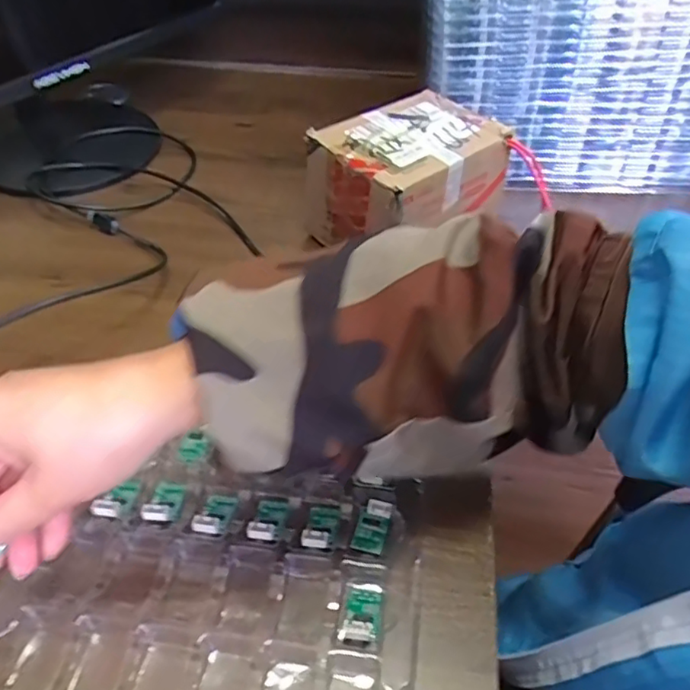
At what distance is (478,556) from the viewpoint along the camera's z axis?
1.091ft

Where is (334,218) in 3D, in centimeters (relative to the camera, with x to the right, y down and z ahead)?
(-0.8, -10.5, 50.2)

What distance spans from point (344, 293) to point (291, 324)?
2.8cm

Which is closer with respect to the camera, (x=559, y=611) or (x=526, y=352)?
(x=526, y=352)

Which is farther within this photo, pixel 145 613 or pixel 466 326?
pixel 145 613

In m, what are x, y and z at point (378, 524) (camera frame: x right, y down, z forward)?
(0.019, 0.101, 0.340)

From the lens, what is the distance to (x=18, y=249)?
0.532m

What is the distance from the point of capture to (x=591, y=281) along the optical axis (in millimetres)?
280

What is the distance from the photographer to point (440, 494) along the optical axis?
359mm

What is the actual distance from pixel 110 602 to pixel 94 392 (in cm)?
13.4

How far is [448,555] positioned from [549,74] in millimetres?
426

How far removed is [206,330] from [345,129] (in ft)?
0.988

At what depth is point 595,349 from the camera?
0.875 ft

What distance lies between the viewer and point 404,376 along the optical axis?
0.269 meters

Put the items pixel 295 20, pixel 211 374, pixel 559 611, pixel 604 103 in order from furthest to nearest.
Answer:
pixel 295 20 → pixel 604 103 → pixel 559 611 → pixel 211 374

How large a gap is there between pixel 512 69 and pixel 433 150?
0.137 meters

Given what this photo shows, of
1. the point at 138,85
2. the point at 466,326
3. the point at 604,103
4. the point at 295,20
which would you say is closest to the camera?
the point at 466,326

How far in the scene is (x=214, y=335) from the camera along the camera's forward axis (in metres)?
0.249

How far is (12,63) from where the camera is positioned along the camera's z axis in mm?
795

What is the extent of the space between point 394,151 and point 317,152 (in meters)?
0.061

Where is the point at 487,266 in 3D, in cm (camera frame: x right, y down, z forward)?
(6.5, -3.6, 27.5)

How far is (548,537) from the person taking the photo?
45.45 inches
